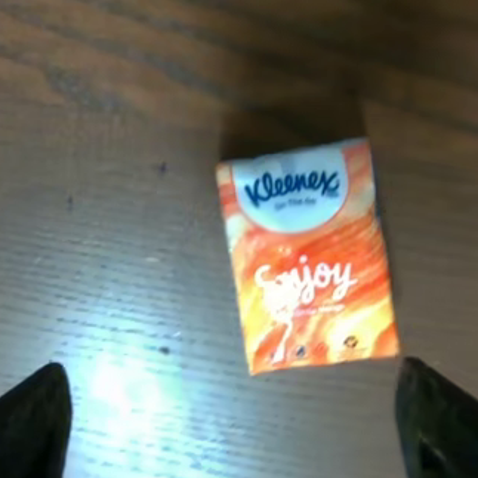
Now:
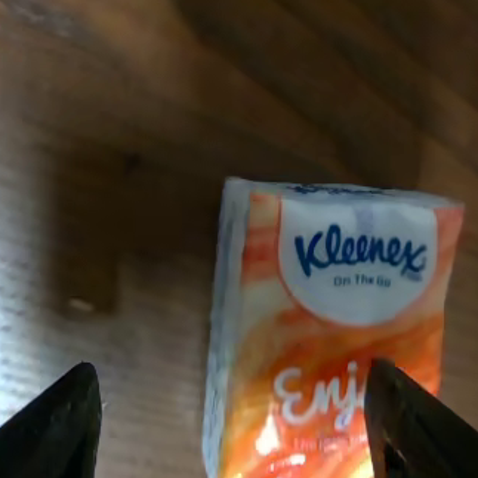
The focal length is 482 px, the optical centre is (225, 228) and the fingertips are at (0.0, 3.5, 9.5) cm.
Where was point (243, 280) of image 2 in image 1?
[223, 219]
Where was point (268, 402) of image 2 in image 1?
[255, 291]
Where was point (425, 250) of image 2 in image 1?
[337, 175]
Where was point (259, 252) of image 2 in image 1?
[225, 199]
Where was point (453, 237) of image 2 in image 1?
[362, 162]
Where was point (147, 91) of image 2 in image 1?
[159, 125]
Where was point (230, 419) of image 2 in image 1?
[236, 309]
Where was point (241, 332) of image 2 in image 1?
[231, 251]
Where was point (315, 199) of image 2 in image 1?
[257, 160]
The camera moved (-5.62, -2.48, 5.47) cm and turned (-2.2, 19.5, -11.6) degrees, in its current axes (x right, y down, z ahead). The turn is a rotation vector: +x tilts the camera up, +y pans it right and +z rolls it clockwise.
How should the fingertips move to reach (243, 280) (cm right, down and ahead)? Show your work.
Match in image 1: (223, 219)
Lens distortion: small
Without the rotation = (223, 219) rotated by (2.2, -19.5, 11.6) degrees = (57, 182)
Disparity in x = 57 - 243 = -186 px
Pixels from centre = 57 - 225 = -168 px
Depth = (focal length × move right - pixels from centre × move ahead) / disparity = (482 × (-5.62) - (-168) × 5.47) / (-186) = (-2708.84 - (-918.96)) / (-186) = -1789.88 / (-186) = 9.6 cm
Right of the camera = (x - centre x) × depth / focal length = (243 - 225) × 9.6 / 482 = 0.4 cm
Down from the camera = (y - centre y) × depth / focal length = (280 - 228) × 9.6 / 482 = 1.0 cm
Offset = (right, down, depth) - fingertips = (0.4, 1.0, 9.6) - (0.0, 3.5, 9.5) = (0.4, -2.5, 0.1) cm
Would the fingertips close on that exact spot? no
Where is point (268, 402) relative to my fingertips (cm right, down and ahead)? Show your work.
Match in image 1: (255, 291)
Lens distortion: small
Without the rotation = (255, 291) rotated by (2.2, -19.5, 11.6) degrees = (77, 262)
Disparity in x = 77 - 268 = -191 px
Pixels from centre = 77 - 225 = -148 px
Depth = (focal length × move right - pixels from centre × move ahead) / disparity = (482 × (-5.62) - (-148) × 5.47) / (-191) = (-2708.84 - (-809.56)) / (-191) = -1899.28 / (-191) = 9.9 cm
Right of the camera = (x - centre x) × depth / focal length = (268 - 225) × 9.9 / 482 = 0.9 cm
Down from the camera = (y - centre y) × depth / focal length = (402 - 228) × 9.9 / 482 = 3.6 cm
Offset = (right, down, depth) - fingertips = (0.9, 3.6, 9.9) - (0.0, 3.5, 9.5) = (0.9, 0.1, 0.4) cm
Would the fingertips close on that exact spot? yes
